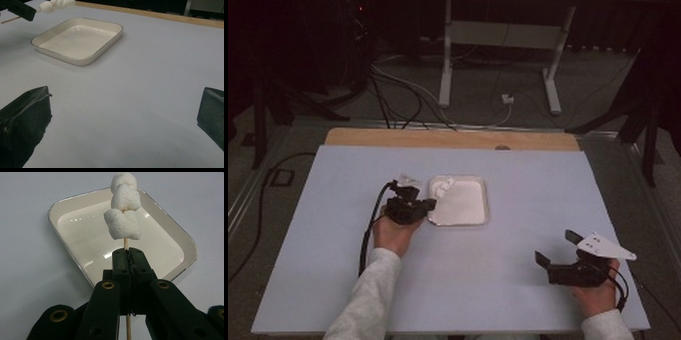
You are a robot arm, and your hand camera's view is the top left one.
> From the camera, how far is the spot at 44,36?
32.1 cm.
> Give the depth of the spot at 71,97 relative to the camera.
20.8 cm.
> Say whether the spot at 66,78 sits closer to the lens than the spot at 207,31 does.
Yes.
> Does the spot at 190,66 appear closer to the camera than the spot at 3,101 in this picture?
No.
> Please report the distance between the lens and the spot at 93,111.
18.8 cm.
